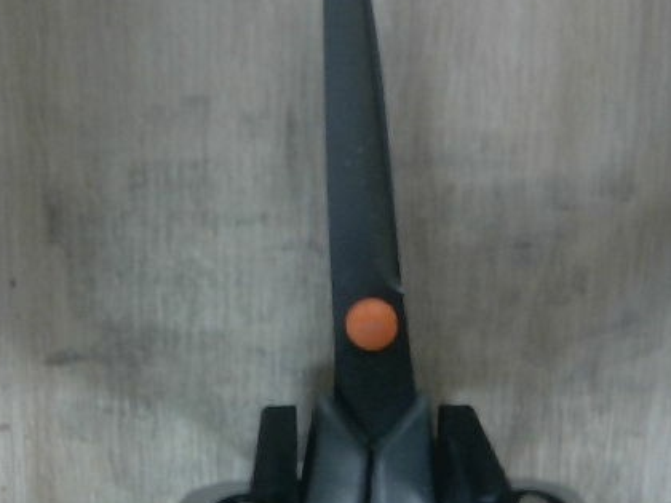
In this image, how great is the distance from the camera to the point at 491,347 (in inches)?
6.30

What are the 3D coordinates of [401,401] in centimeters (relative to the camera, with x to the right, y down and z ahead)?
(1.3, 2.9, 14.4)

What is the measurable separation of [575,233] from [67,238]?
106 mm

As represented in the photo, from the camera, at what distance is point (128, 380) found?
0.158m

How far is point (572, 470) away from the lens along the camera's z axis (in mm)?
165

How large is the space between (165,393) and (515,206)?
0.275ft

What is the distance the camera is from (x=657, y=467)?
166mm

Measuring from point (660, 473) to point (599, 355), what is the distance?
0.031 m

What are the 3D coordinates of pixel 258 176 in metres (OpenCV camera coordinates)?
(-0.016, -0.015, 0.153)

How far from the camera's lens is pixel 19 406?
0.158 meters

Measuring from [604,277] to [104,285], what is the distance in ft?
0.344

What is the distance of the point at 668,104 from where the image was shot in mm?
154

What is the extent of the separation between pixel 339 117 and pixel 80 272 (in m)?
0.063

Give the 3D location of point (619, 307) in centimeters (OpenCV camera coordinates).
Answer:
(6.0, 1.2, 16.0)

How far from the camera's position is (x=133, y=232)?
0.154 m

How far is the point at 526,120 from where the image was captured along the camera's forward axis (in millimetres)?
153

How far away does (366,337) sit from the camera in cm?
14.2

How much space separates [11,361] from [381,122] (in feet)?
0.302
